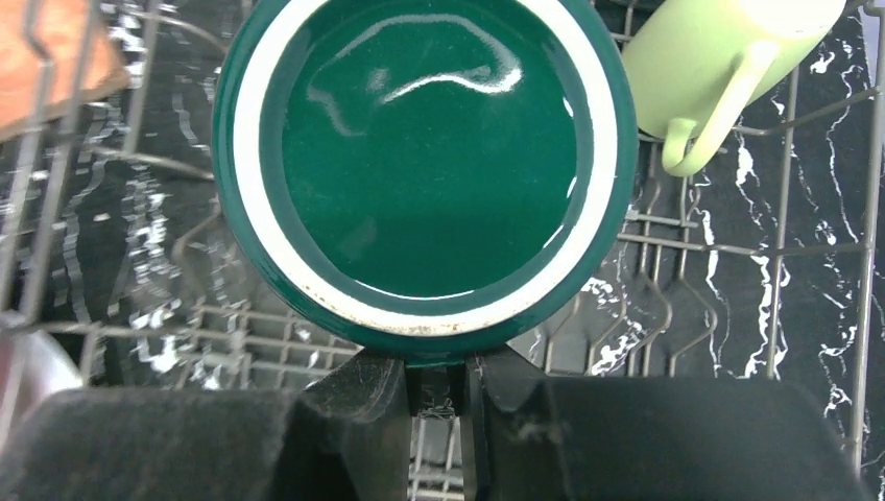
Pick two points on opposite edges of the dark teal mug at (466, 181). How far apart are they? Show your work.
Real size ≈ 8.9 cm
Edge pixels: (217, 181), (631, 181)
Size in pixels = 631 - 217 = 414 px
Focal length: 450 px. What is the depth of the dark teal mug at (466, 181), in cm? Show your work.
Distance from the camera = focal length · real size / size in pixels = 450 · 8.9 / 414 = 9.7 cm
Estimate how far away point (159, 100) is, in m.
0.30
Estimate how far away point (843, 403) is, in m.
0.32
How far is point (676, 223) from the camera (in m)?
0.31
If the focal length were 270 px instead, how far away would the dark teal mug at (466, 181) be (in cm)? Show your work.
Distance from the camera = focal length · real size / size in pixels = 270 · 8.9 / 414 = 5.8 cm
